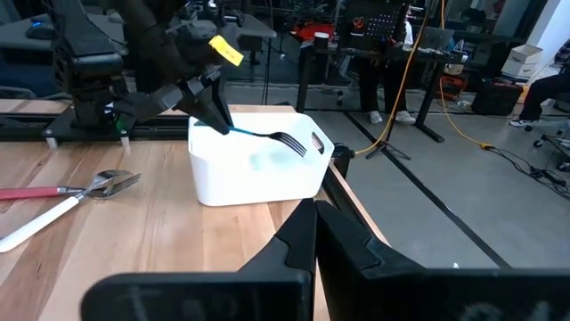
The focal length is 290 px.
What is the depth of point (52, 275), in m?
0.277
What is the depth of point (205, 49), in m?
0.338
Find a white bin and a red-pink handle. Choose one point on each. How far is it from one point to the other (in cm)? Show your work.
White bin: pixel (248, 169), depth: about 36.3 cm
Red-pink handle: pixel (30, 192), depth: about 36.1 cm
Difference across the image: about 27.7 cm
Depth difference = 36.3 - 36.1 = 0.2 cm
Total distance = sqrt(difference across the image^2 + depth difference^2) = sqrt(27.7^2 + 0.2^2) = 27.7 cm
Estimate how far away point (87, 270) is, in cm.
28.7
